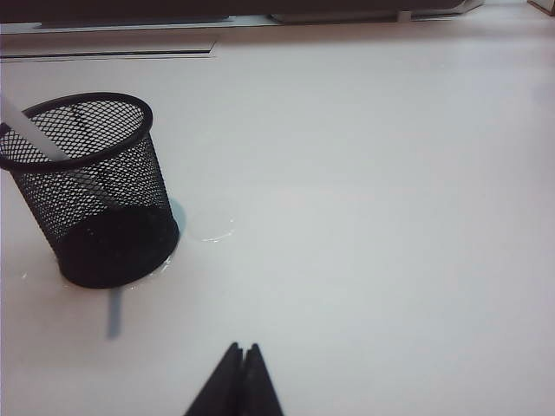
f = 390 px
Now determine: the spot at <153, 32> or the spot at <216, 145>, which is farther from the camera? The spot at <153, 32> lies farther out.
Which is farther from the spot the photo was taken from, the spot at <98, 74> or the spot at <534, 367>? The spot at <98, 74> is the more distant one.
Next: depth of the spot at <426, 145> minus depth of the spot at <538, 251>. 0.111 m farther.
Camera-to-spot at <432, 296> range? Maybe 0.246 m.
Please determine how far apart the spot at <216, 145> and the spot at <432, 296> are. Estimated: 0.250 m.
distance the spot at <426, 145> and the spot at <153, 32> The distance is about 0.544 m.
